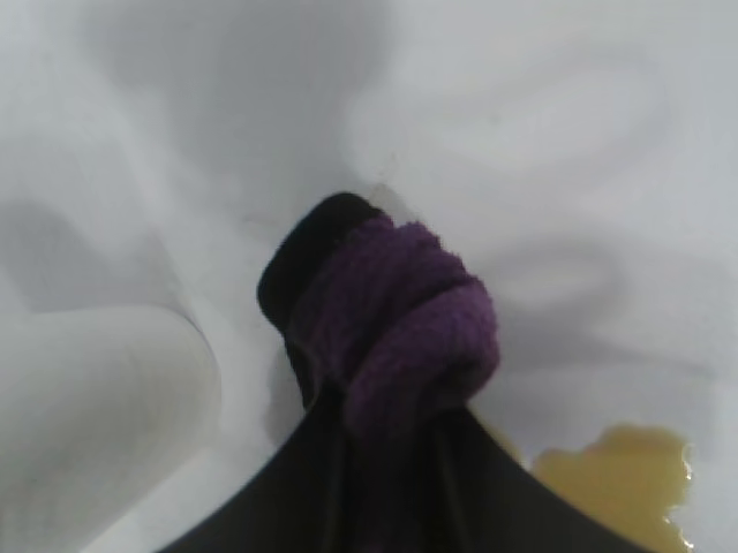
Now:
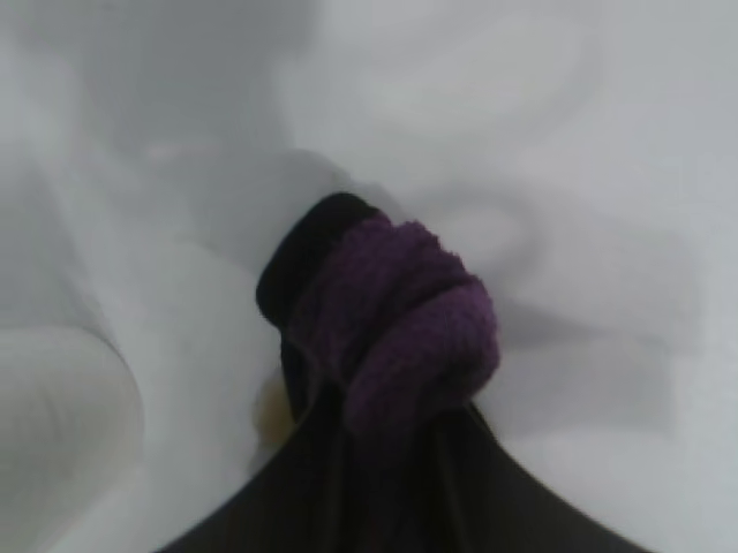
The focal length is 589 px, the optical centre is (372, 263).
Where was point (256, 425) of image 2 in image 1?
hidden
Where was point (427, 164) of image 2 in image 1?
[478, 128]
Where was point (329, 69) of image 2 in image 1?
[379, 47]
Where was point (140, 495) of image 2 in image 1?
[222, 463]
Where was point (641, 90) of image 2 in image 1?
out of view
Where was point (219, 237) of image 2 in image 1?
[285, 215]
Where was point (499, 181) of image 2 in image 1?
[551, 138]
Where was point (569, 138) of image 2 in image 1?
[620, 89]
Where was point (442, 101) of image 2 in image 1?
[489, 66]
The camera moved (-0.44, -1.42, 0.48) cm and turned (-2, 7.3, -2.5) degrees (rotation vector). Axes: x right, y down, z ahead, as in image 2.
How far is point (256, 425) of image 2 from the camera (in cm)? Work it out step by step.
Match in image 1: hidden, so can't triangulate
Estimated depth ≈ 16.0 cm
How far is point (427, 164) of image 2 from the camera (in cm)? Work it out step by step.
Match in image 1: (478, 128)
Lens distortion: small
With the camera's turn undone = (478, 128) rotated by (2, -7.3, 2.5) degrees = (409, 112)
Parallax in y = 112 - 164 = -52 px
Pixels from centre = 112 - 263 = -151 px
Depth = (focal length * move down - pixels from centre * move ahead) / parallax = (589 * (-1.42) - (-151) * 0.48) / (-52) = (-836.38 - (-72.48)) / (-52) = -763.9 / (-52) = 14.7 cm
